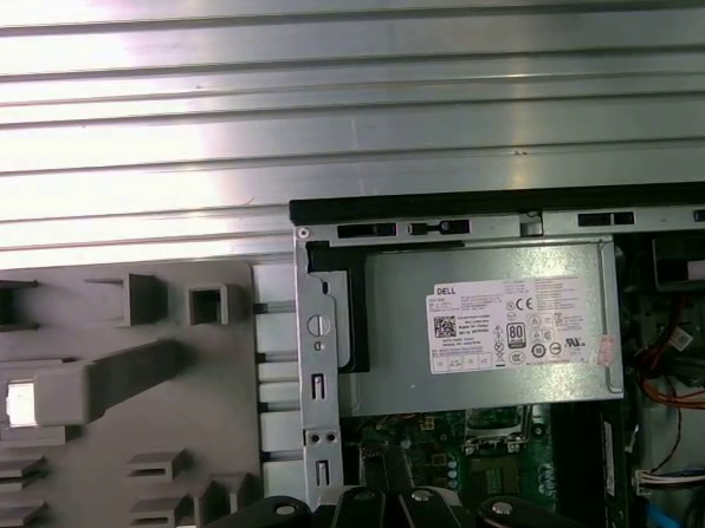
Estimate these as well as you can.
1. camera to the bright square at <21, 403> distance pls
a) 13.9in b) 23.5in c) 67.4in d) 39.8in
a) 13.9in
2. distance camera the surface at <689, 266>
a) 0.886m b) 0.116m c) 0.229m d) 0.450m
c) 0.229m
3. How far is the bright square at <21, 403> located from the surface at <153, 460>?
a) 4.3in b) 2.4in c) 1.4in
a) 4.3in
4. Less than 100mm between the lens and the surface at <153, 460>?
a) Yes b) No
b) No
